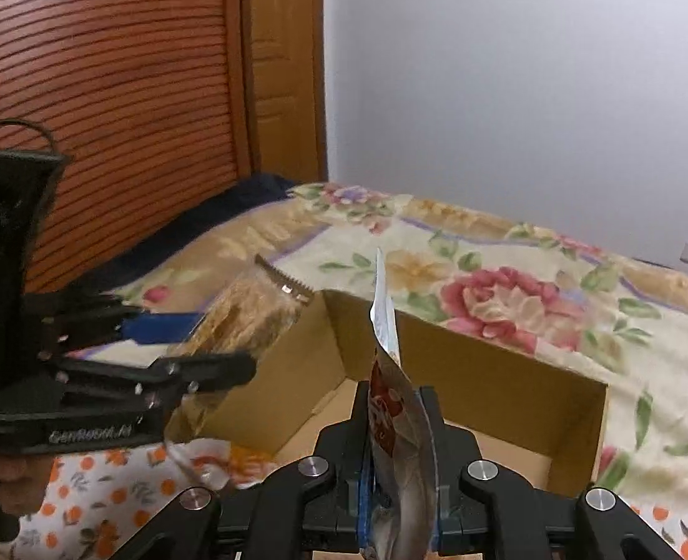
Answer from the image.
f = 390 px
which is deeper pixel (431, 37) or pixel (137, 50) pixel (431, 37)
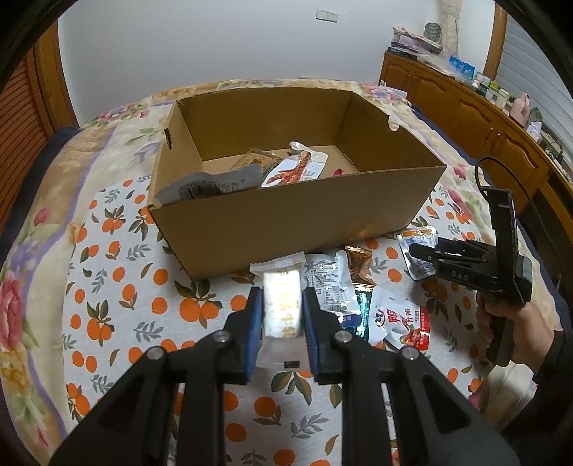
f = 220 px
which is deeper pixel (162, 222) or pixel (447, 122) pixel (447, 122)
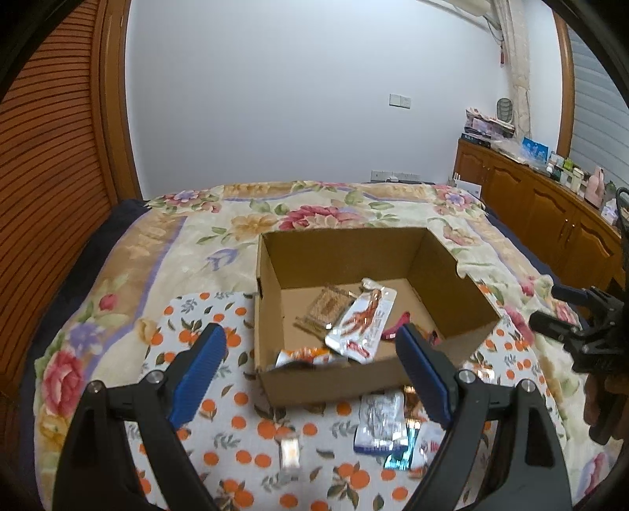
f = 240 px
which is deeper pixel (239, 75) or pixel (279, 158) pixel (279, 158)
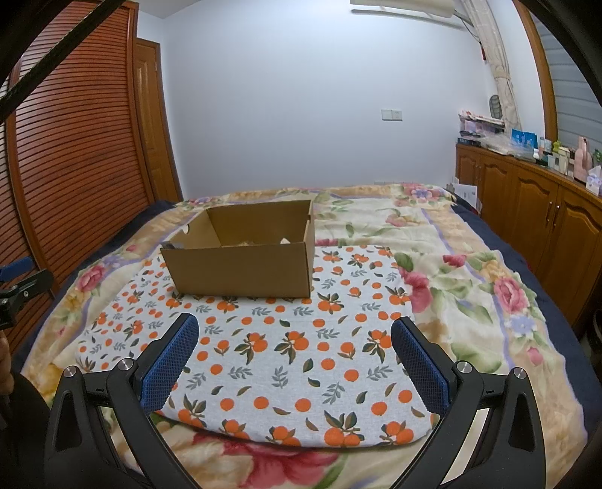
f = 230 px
which is deeper pixel (221, 61) or pixel (265, 193) pixel (221, 61)
